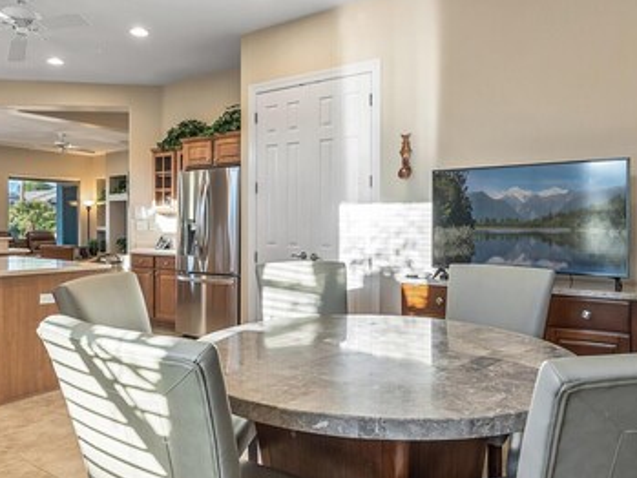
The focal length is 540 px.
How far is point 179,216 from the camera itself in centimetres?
548

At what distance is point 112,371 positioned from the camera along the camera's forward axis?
0.98 m

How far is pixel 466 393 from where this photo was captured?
4.35 ft

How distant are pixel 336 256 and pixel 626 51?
233 centimetres

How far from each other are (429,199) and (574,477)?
10.1 ft

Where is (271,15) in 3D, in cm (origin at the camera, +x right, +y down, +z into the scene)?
(-40, -186, 439)

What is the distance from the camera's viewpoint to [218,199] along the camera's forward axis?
16.8 feet

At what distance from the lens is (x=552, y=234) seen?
3.14 metres

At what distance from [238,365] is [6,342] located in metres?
2.70

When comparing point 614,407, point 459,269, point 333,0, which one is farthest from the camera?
point 333,0

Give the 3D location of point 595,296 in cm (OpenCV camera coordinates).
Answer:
(144, 30, 285)

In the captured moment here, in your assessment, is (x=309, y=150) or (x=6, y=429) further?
(x=309, y=150)

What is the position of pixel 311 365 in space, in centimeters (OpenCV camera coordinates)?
(-2, 37, 156)

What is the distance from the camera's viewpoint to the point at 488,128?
3.61 meters

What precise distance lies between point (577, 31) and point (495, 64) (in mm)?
503

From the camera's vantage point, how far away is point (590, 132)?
3258 millimetres

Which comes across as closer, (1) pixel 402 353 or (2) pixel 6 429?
(1) pixel 402 353

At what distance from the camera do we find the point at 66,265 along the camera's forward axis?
393 cm

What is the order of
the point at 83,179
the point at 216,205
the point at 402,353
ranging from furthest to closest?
the point at 83,179, the point at 216,205, the point at 402,353

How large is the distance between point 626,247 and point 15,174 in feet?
36.9

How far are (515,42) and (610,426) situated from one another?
127 inches

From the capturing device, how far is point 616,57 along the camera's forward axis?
3172 mm

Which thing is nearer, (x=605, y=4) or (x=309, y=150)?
(x=605, y=4)
